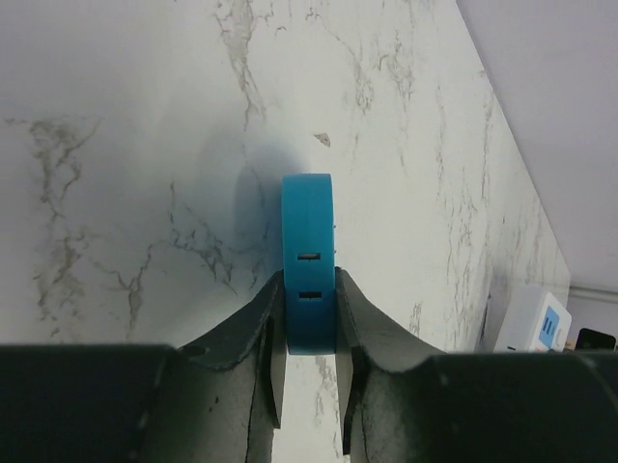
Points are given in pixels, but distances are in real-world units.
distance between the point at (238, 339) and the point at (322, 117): 130 millimeters
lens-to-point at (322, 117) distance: 183 millimeters
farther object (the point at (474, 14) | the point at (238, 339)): the point at (474, 14)
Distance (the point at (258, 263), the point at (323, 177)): 49 millimeters
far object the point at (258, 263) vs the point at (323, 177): the point at (258, 263)
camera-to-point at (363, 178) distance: 212 millimeters
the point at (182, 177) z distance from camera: 132 millimeters
